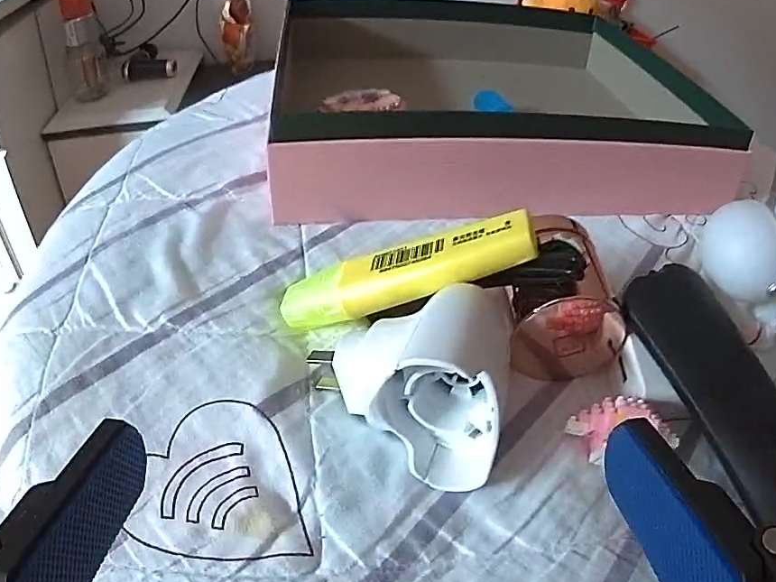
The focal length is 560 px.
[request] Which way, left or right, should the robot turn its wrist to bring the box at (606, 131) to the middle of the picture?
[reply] right
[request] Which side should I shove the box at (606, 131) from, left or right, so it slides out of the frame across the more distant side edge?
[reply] right
